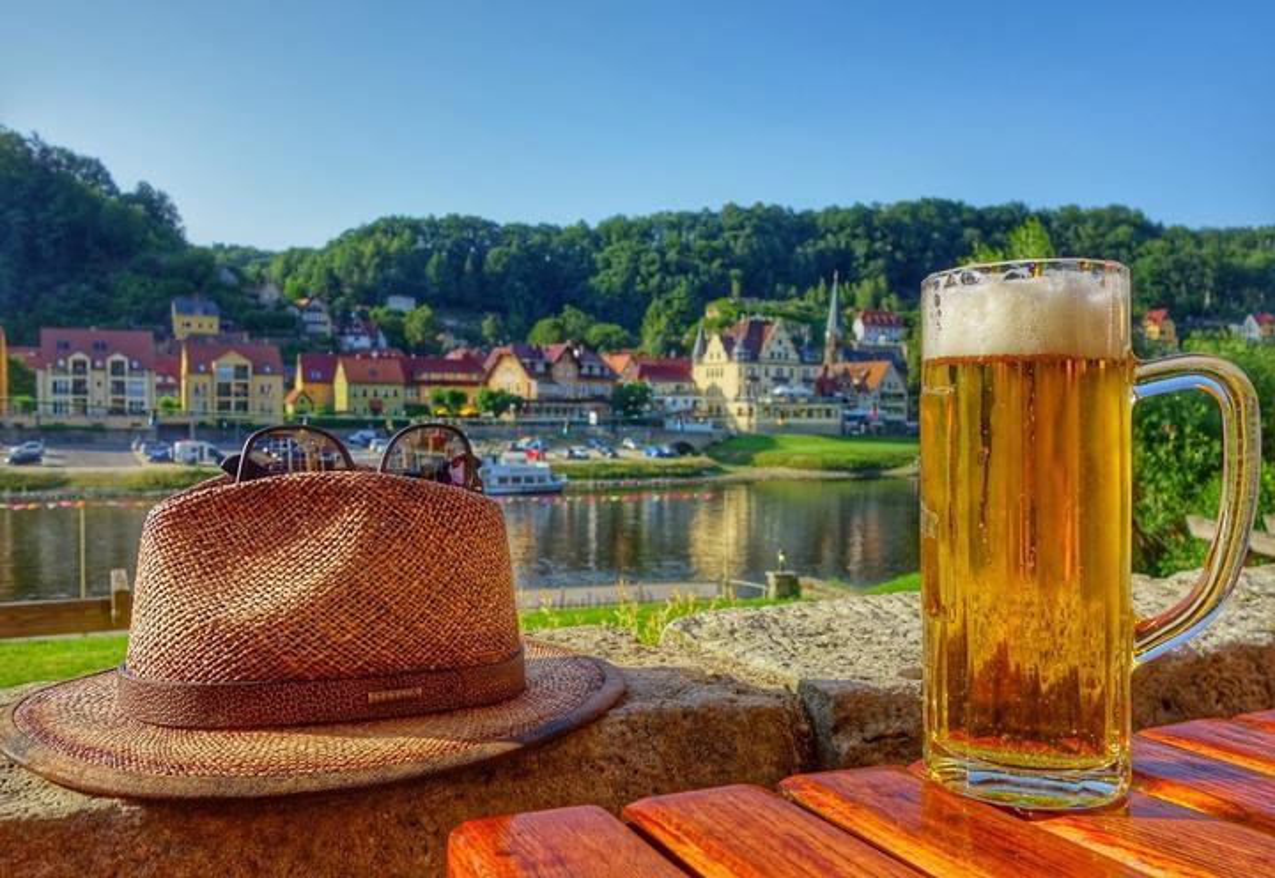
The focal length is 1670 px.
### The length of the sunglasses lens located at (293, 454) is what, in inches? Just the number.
2.2

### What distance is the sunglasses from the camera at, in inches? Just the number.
38.3

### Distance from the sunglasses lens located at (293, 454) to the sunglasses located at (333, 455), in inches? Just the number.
0.9

